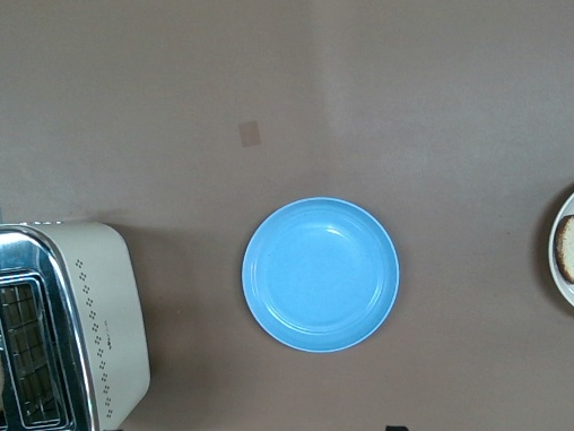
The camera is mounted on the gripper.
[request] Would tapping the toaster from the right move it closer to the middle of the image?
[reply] No.
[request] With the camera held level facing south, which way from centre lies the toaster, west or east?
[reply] East.
